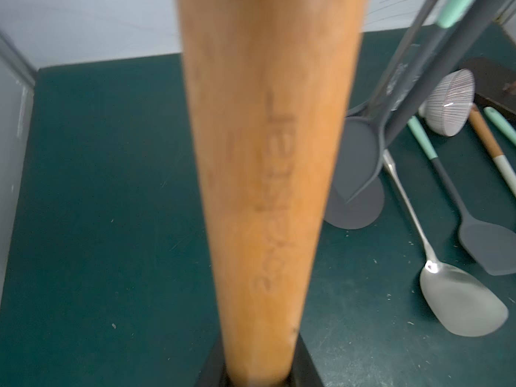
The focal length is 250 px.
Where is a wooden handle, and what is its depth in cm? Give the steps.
Pixel: (477, 120)
Opposite edges: (471, 110), (497, 156)
Size in pixels = sqrt((497 - 471)^2 + (156 - 110)^2) = 53 px
Real size ≈ 10.0 cm
Depth = focal length * real size / size in pixels = 250 * 10.0 / 53 = 47.2 cm
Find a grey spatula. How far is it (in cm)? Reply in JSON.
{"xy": [499, 249], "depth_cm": 38.5}
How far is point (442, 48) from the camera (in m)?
0.201
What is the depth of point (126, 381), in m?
0.337
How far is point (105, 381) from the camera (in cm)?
33.7
